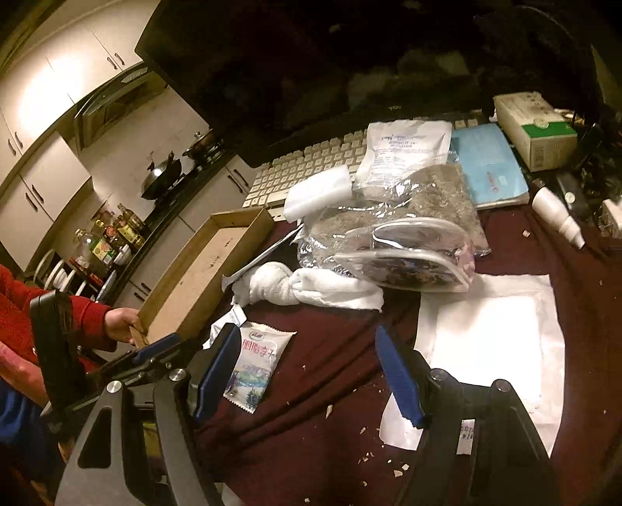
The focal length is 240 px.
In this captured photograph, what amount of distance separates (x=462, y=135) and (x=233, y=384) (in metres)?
0.344

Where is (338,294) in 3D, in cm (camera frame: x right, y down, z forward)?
(2.4, 2.5, 19.2)

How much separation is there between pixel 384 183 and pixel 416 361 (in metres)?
0.177

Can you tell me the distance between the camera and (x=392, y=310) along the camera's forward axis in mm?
167

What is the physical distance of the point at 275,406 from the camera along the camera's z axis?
16.3 cm

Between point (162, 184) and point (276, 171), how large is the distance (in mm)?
1002

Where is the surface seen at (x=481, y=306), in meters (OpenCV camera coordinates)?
(0.109, 0.027, 0.121)

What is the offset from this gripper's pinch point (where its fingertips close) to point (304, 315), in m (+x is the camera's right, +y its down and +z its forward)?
(-0.004, 0.010, 0.082)

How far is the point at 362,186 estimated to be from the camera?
22.2 cm

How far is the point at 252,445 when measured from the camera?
0.147m

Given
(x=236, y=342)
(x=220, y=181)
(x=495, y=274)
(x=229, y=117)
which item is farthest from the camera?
(x=220, y=181)

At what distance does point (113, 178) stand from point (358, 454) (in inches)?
63.12

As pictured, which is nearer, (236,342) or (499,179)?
(236,342)

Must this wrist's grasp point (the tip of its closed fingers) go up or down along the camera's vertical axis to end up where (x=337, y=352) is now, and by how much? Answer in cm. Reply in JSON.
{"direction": "down", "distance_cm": 3.0}

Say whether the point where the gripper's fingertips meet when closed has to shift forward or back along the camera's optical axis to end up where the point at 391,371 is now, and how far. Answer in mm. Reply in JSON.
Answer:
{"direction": "back", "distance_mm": 42}

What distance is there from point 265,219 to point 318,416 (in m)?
0.274

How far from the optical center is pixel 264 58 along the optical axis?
256mm

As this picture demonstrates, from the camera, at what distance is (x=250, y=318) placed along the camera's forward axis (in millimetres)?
252

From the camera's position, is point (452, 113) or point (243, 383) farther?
point (452, 113)

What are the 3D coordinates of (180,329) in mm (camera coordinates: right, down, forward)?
(-147, 76, 242)

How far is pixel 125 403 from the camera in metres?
0.055

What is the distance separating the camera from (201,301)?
266mm

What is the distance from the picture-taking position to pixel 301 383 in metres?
0.167

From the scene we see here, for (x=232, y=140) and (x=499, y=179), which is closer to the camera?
(x=499, y=179)

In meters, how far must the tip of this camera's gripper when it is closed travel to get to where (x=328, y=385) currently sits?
0.058

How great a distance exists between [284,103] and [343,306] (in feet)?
1.064

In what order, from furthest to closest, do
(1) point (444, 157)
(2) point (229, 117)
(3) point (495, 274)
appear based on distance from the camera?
(2) point (229, 117)
(1) point (444, 157)
(3) point (495, 274)
